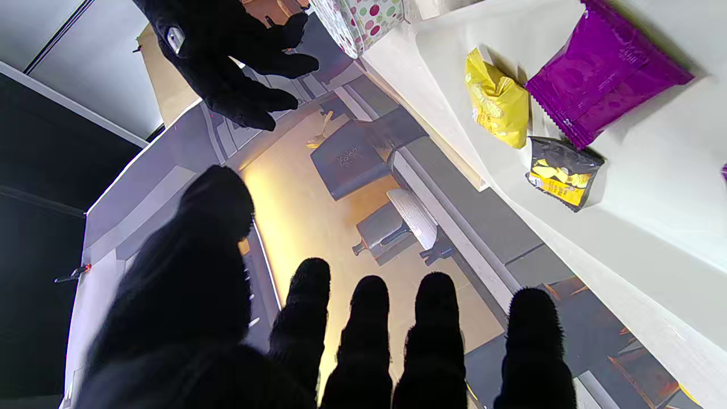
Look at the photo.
camera-to-purple packet at (608, 69) distance (mm) = 155
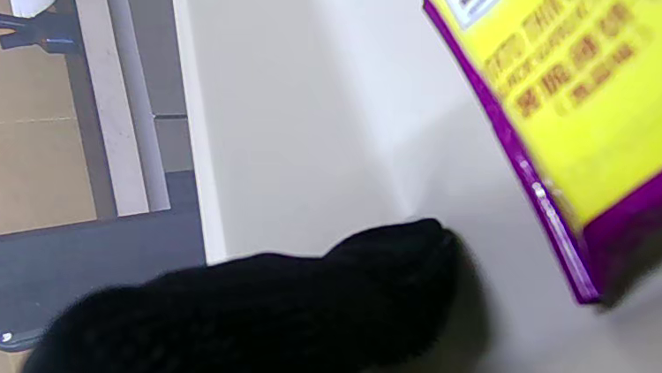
camera-to-point (73, 156) distance (mm) = 375
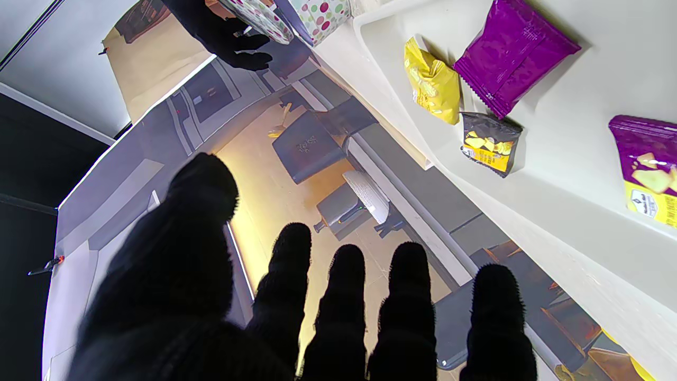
camera-to-cream tray at (534, 159) distance (mm) = 258
